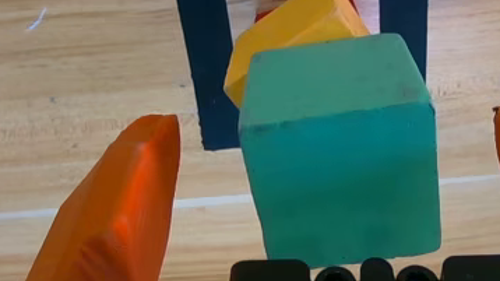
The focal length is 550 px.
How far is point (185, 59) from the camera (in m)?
0.23
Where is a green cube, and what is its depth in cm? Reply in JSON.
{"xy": [338, 118], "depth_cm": 11.3}
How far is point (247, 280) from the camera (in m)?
0.08
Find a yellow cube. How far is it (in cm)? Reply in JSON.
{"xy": [316, 16], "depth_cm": 14.8}
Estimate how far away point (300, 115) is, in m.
0.11
